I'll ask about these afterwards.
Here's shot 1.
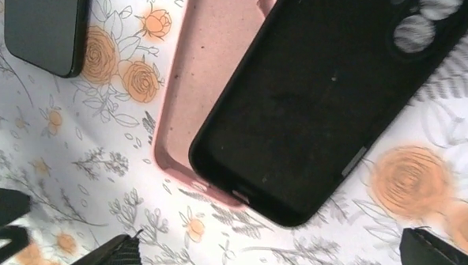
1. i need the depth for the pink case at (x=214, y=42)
19.6 centimetres
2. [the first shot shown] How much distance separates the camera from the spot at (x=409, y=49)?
15.5 centimetres
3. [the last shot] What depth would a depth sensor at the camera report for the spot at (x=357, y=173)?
18.0 centimetres
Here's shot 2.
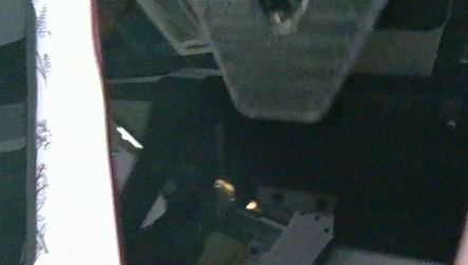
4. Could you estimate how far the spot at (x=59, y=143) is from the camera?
24.4 centimetres
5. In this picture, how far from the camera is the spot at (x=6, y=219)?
21.9 centimetres
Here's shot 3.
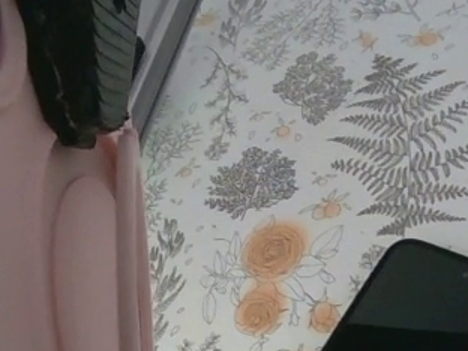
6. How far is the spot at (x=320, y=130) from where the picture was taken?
43.1 centimetres
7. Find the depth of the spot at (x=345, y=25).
49.4 centimetres
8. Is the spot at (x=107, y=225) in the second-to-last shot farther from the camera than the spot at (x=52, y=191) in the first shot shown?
No
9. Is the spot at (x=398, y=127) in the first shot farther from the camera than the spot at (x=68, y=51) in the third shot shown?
Yes
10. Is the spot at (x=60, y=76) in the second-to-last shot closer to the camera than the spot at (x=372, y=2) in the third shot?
Yes
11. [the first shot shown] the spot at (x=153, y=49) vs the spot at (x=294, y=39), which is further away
The spot at (x=153, y=49)
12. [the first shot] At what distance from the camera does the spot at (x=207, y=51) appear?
19.9 centimetres
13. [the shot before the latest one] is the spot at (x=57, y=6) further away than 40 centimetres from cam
No
